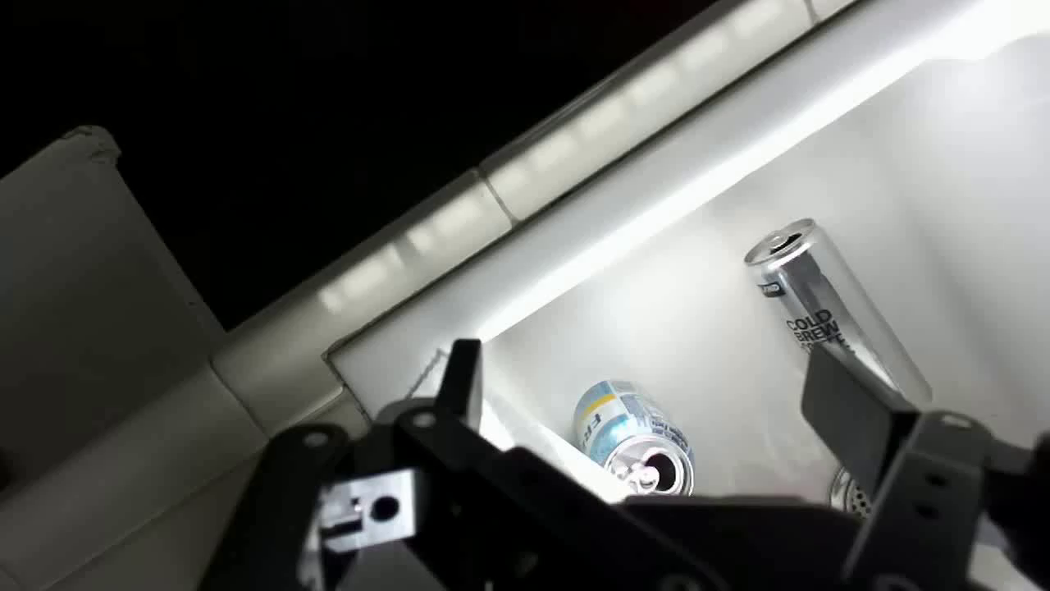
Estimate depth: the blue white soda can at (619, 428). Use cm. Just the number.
36.4
